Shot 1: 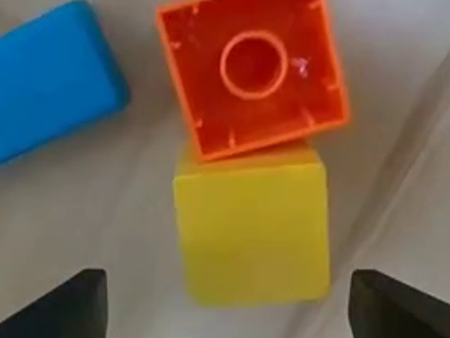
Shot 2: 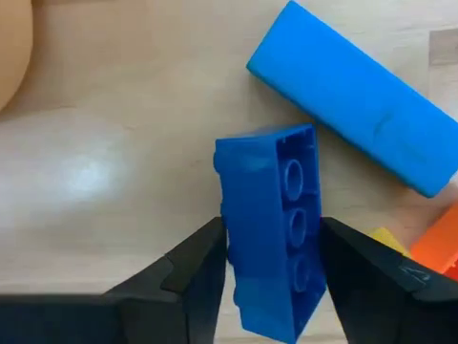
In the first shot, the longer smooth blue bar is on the left.
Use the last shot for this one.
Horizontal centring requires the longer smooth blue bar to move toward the left.
